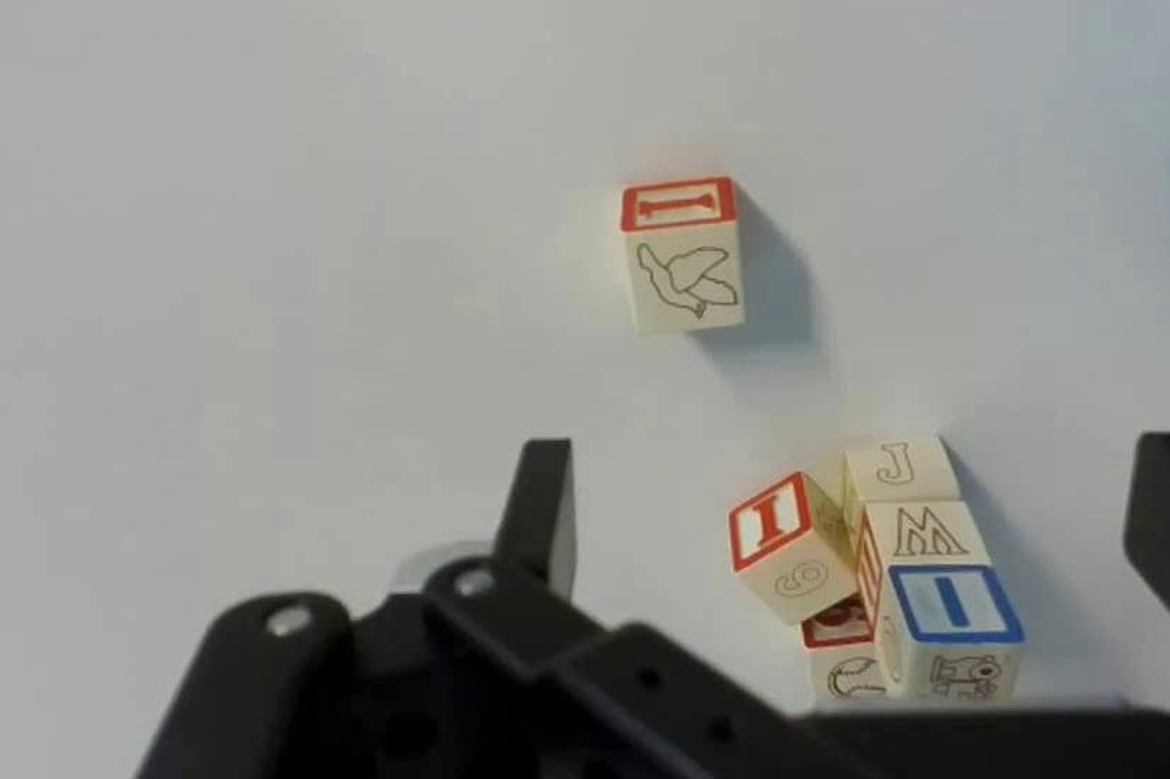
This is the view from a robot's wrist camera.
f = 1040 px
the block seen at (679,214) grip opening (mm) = 29
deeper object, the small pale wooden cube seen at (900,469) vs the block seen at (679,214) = small pale wooden cube
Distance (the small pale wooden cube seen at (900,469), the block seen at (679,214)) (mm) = 110
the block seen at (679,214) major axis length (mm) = 40
